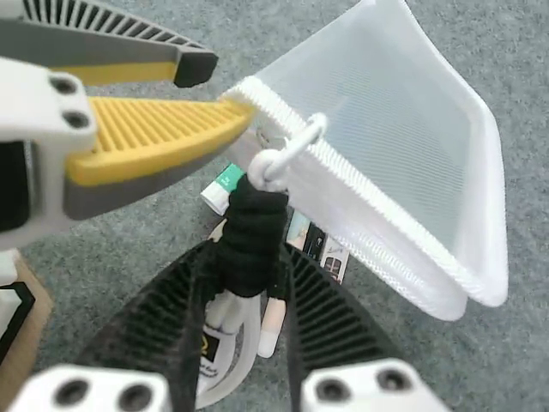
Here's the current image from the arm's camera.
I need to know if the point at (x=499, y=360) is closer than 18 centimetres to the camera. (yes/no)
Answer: No
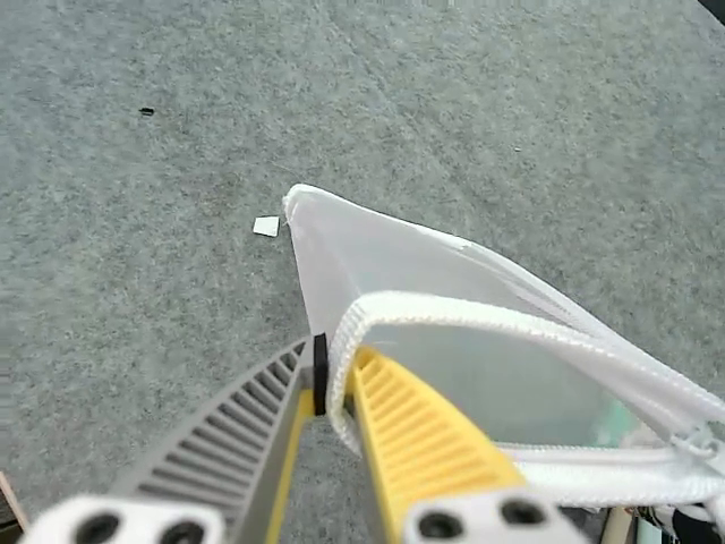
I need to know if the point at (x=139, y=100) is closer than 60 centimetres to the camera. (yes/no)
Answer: Yes
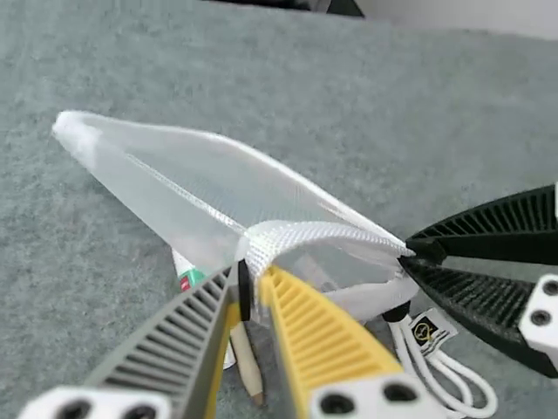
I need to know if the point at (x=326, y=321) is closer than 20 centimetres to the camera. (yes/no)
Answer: Yes
